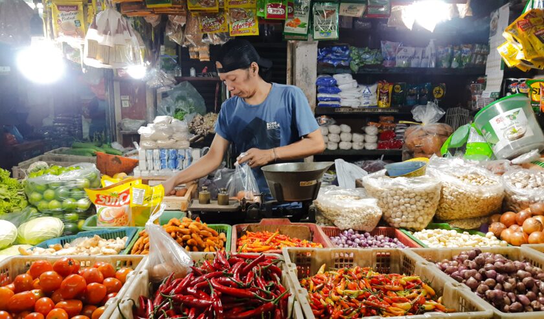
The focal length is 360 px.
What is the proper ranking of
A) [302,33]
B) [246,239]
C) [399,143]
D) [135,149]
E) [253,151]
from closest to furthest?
[246,239] → [253,151] → [302,33] → [399,143] → [135,149]

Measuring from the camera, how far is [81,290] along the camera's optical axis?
1.52 metres

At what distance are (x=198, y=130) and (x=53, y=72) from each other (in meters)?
2.71

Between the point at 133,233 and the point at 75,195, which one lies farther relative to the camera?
the point at 75,195

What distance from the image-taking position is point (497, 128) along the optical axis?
3307mm

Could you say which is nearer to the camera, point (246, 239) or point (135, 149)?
point (246, 239)

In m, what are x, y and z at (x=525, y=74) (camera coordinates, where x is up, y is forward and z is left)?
(1.01, 4.30, -3.01)

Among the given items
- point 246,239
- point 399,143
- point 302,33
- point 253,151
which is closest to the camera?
point 246,239

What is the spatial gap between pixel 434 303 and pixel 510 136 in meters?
2.36

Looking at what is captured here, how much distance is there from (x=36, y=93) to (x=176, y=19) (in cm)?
436

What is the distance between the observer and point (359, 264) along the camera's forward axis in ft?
6.49

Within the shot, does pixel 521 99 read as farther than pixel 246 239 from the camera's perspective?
Yes

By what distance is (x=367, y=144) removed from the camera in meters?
5.23

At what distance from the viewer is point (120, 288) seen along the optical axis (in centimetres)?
159

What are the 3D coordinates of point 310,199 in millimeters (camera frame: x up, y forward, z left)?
(-252, 2275, -242)

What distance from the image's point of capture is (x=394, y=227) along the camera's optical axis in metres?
2.59

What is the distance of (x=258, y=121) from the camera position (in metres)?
3.23

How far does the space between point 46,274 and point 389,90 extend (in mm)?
4676

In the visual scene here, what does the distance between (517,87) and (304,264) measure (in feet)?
10.5

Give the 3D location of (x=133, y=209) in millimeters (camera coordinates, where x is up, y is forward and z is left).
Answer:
(-376, 2730, 1043)

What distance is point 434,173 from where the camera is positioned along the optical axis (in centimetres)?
277

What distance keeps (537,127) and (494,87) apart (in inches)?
60.7

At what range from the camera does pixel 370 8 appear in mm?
4012
